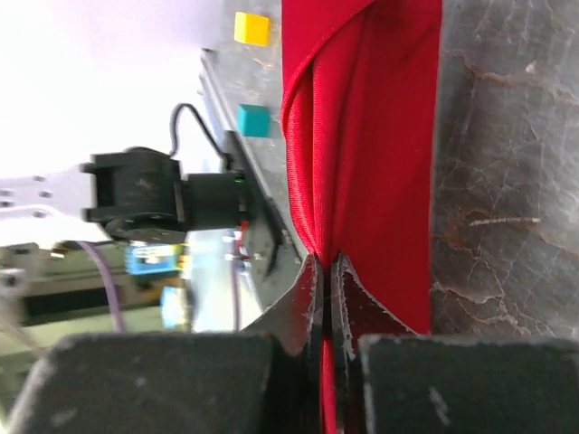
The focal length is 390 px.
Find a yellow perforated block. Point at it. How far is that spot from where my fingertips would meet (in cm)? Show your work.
Where the fingertips would meet: pixel (329, 262), depth ≈ 15.0 cm
Yellow perforated block: pixel (251, 24), depth ≈ 37.0 cm
Ahead = object depth - fingertip depth = 37.0 - 15.0 = 22.0 cm
Right of the fingertips ≈ -7.6 cm
Down from the fingertips ≈ -20.1 cm
Straight-line distance = √(ahead² + right² + down²) = √(22.0² + (-7.6)² + (-20.1)²) = 30.8 cm
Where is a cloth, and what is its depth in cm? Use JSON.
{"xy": [360, 44], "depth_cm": 14.0}
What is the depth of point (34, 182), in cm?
34.1
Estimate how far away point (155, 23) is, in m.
0.55
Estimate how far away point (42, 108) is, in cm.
57.3
